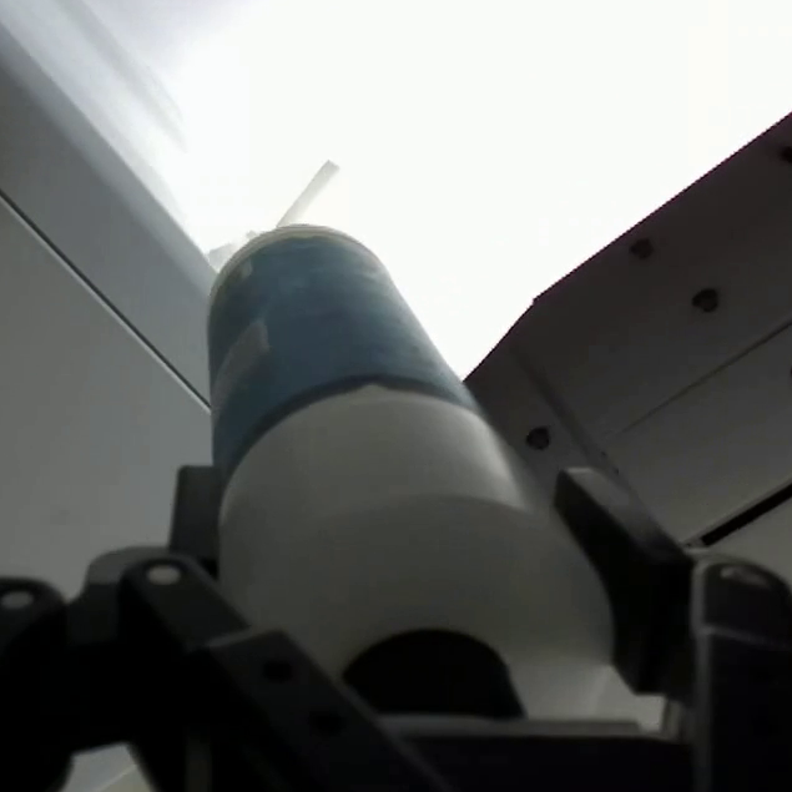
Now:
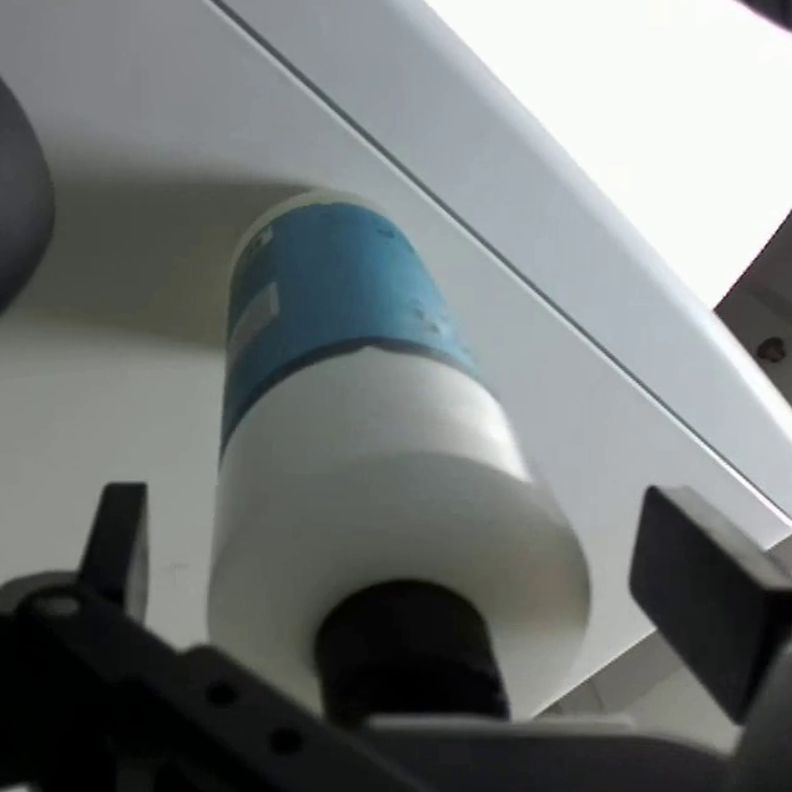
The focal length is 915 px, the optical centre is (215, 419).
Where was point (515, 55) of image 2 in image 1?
[296, 143]
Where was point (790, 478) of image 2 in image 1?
hidden
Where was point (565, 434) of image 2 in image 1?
hidden
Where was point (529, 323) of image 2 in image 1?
[174, 389]
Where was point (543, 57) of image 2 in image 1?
[319, 150]
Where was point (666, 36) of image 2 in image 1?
[425, 153]
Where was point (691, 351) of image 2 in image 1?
hidden
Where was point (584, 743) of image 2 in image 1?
on the gripper
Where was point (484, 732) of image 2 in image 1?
on the gripper
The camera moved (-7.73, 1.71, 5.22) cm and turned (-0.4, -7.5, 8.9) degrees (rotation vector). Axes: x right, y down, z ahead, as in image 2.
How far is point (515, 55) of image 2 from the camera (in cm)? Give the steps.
In image 1: (296, 143)
Lens distortion: small
Corrected for the turn = (296, 143) rotated by (0.4, 7.5, -8.9) degrees = (373, 112)
Shift in x = 373 - 515 = -142 px
Pixels from centre = 373 - 215 = 158 px
Depth = (focal length × move right - pixels from centre × move ahead) / shift = (915 × (-7.73) - 158 × 5.22) / (-142) = (-7072.95 - 824.76) / (-142) = -7897.71 / (-142) = 55.6 cm
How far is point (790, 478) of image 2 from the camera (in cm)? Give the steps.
In image 1: hidden, so can't triangulate
Depth ≈ 34.5 cm
